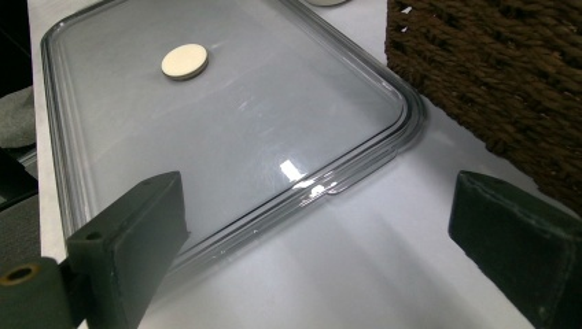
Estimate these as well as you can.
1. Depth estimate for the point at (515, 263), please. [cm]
Looks like 6.7 centimetres.
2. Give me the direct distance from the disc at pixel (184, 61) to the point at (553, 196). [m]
They're about 0.229 metres apart.
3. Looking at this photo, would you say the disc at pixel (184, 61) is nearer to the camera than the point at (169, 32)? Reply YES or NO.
YES.
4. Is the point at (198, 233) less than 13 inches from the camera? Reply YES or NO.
YES.
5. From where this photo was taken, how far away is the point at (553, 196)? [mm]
Around 125 millimetres.
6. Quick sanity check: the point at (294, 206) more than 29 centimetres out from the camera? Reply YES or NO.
NO.
